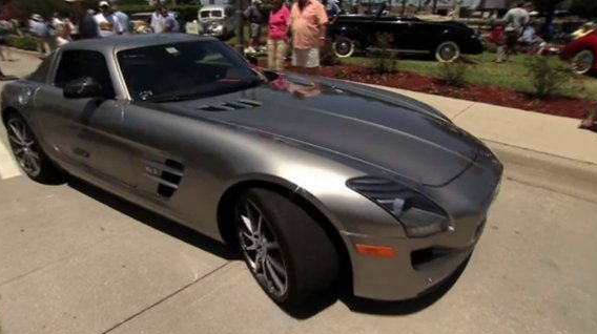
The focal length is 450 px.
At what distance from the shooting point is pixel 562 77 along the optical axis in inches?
244

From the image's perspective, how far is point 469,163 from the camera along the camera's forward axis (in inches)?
95.7

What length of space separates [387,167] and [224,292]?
1.12m

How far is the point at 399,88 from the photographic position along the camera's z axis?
7.25 meters

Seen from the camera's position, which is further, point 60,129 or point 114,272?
point 60,129

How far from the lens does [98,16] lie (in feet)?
33.4

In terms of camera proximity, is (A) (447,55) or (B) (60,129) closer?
(B) (60,129)

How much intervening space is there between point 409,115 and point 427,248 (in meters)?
1.19

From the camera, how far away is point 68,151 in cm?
333

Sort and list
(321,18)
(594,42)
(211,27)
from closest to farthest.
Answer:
(321,18)
(594,42)
(211,27)

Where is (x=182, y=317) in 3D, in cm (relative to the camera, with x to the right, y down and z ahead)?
(-59, 77, 227)

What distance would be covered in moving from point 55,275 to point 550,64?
6.64 m

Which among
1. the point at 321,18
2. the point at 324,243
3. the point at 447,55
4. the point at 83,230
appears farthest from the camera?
the point at 447,55

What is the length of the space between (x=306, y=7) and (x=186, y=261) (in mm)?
4472

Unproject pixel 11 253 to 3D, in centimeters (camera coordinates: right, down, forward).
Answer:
(-188, 57, 288)

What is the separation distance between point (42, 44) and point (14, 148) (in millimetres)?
13706

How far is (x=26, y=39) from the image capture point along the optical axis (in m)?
21.0

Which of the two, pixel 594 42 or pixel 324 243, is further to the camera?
pixel 594 42

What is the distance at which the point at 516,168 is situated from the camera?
4.32m

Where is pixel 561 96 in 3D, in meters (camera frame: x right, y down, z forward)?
(3.74, -1.01, 6.45)

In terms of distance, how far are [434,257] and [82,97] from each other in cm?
241

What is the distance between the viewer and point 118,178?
2942mm

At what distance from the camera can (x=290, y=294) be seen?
7.11ft
